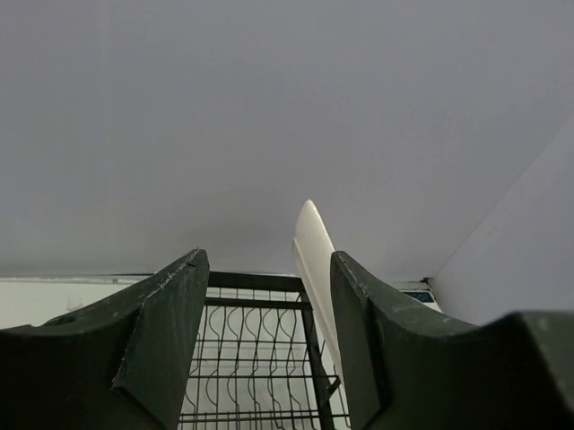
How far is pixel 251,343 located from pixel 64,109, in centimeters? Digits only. 50.4
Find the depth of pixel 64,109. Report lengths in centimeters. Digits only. 49.7
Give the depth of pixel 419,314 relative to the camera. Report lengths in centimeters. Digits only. 7.8
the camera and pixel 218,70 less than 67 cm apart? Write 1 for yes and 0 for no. 1
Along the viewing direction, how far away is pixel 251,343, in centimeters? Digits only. 67.8
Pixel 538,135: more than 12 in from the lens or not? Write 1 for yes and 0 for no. 1
